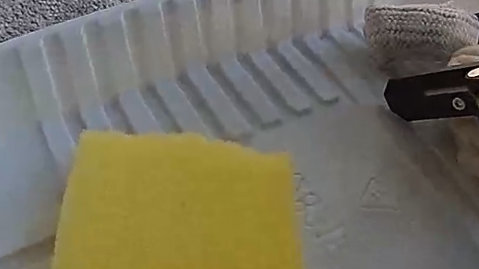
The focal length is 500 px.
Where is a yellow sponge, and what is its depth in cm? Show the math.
Location: (176, 230)
Edge pixels: (57, 233), (299, 239)
Size in pixels = sqrt((299 - 57)^2 + (239 - 233)^2) = 242 px
True size: about 6.5 cm
Depth = focal length * true size / size in pixels = 500 * 6.5 / 242 = 13.4 cm
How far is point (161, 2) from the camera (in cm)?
17.5
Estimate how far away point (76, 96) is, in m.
0.177
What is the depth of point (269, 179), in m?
0.142
